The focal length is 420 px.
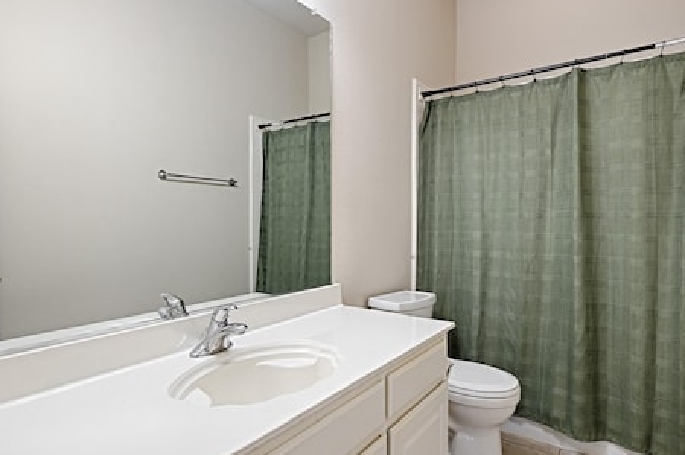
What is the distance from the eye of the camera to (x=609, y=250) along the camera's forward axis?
6.42ft

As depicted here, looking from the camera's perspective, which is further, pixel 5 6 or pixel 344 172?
pixel 344 172

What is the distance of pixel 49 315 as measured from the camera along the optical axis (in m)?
0.92

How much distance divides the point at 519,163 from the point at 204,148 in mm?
1611

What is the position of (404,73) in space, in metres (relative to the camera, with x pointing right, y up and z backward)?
(0.33, 0.85, -2.29)

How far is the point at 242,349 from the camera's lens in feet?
3.85

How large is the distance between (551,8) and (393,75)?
128cm

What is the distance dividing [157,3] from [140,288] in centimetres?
78

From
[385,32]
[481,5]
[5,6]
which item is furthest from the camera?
[481,5]

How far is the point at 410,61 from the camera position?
92.9 inches

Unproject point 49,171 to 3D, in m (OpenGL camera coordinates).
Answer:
(-0.67, 0.13, -0.92)

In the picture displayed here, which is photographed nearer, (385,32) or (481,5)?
(385,32)

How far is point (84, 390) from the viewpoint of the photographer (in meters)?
0.87

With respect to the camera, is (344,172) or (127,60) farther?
(344,172)

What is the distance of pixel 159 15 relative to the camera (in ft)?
3.72

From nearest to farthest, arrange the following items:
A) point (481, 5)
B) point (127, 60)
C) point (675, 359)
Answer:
point (127, 60) < point (675, 359) < point (481, 5)

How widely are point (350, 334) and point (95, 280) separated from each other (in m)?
0.75

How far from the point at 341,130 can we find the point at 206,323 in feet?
3.32

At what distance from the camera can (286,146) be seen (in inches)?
61.7

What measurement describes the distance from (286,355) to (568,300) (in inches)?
58.4

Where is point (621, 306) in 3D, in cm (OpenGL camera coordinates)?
(126, -36, -193)

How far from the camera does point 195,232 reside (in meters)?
1.25

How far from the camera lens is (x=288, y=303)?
4.96ft
